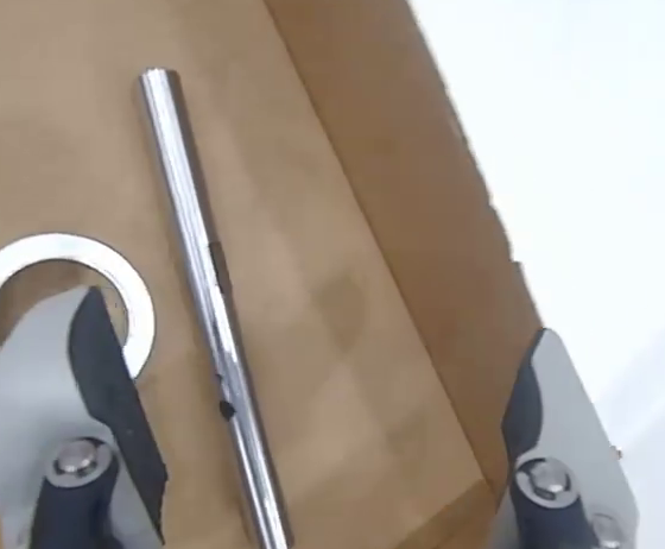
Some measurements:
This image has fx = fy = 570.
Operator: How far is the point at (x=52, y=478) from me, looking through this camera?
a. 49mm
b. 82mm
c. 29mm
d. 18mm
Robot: b. 82mm
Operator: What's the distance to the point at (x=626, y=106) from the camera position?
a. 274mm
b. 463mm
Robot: a. 274mm
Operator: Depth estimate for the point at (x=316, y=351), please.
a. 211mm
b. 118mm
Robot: a. 211mm
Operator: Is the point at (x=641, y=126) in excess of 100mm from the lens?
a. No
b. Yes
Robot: b. Yes
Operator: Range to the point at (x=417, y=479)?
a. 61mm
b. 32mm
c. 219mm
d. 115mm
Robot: c. 219mm
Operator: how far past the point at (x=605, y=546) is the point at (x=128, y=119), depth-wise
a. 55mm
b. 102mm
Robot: b. 102mm
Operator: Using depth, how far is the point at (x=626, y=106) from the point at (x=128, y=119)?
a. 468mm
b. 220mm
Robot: b. 220mm
